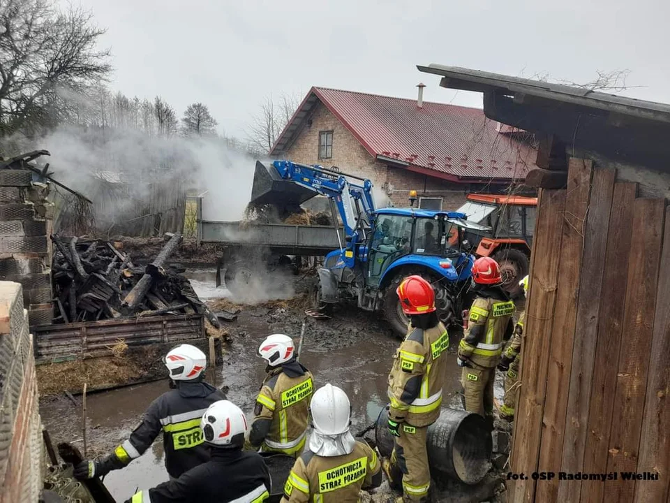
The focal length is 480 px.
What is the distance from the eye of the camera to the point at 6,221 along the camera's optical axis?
20.8 ft

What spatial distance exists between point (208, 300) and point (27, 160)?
5.05 meters

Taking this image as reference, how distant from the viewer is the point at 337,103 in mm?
19266

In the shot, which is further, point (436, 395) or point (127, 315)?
point (127, 315)

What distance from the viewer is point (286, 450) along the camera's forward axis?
3.74m

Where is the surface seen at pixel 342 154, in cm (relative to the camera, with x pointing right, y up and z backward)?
(29, 385, -1888)

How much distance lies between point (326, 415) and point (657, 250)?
6.17ft

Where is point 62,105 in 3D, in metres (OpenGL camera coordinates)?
(-10.76, 5.77, -18.83)

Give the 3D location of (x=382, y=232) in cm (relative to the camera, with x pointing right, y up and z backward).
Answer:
(91, 36, -924)

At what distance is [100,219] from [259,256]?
872cm

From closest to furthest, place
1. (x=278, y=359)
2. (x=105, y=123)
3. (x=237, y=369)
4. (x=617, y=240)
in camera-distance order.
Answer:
(x=617, y=240), (x=278, y=359), (x=237, y=369), (x=105, y=123)

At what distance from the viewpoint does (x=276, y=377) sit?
3.67 metres

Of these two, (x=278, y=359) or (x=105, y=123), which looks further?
(x=105, y=123)

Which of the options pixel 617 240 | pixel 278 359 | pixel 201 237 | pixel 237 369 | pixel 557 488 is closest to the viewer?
pixel 617 240

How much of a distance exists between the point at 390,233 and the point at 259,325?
3.18 metres

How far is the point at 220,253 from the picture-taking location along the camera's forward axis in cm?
1230

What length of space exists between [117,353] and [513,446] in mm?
5399

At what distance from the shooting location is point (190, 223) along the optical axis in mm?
17625

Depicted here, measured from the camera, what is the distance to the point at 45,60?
61.0 ft

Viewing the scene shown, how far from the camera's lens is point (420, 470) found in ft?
12.6

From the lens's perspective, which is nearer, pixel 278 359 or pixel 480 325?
pixel 278 359

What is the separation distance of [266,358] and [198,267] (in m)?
12.8

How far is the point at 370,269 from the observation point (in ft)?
30.5
